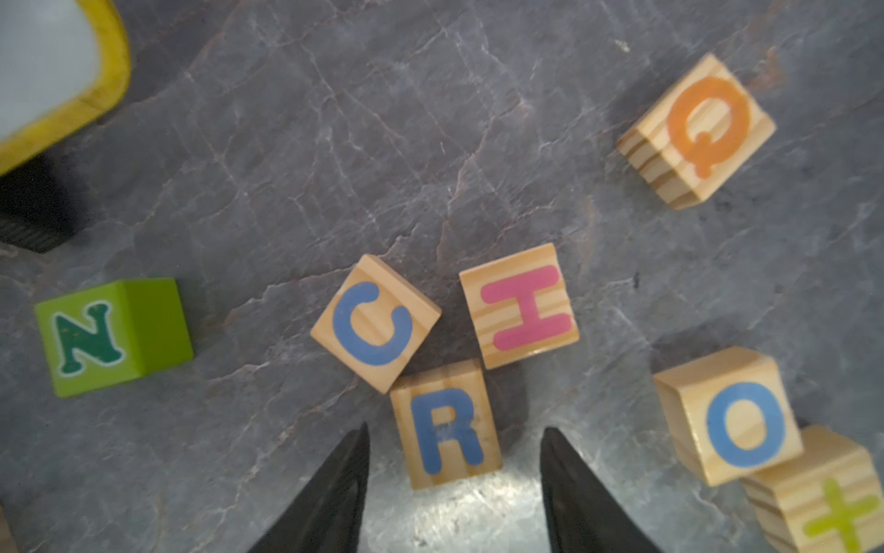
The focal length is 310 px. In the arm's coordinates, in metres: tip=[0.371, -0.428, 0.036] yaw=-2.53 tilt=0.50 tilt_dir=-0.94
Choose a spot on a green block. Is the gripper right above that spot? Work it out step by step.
Green block: pixel (112, 329)
Spot straight below the gripper: (443, 447)
Offset right in the picture: about -0.100 m
Offset up in the picture: about 0.035 m
Picture right, in the arm's axes = (cos(yaw), sin(yaw)) = (cos(-2.53), sin(-2.53)) = (-0.819, -0.574)
Picture up, in the arm's axes = (-sin(yaw), cos(yaw)) = (0.574, -0.819)
Move = offset right * picture right + offset up * picture up = -0.100 * (-0.819, -0.574) + 0.035 * (0.574, -0.819) = (0.102, 0.029) m
New position = tip + move = (0.371, -0.428) + (0.102, 0.029) = (0.473, -0.399) m
Length of the move = sqrt(0.102^2 + 0.029^2) = 0.106 m
Lined up (within 0.02 m)? 0.106 >= 0.02, so no
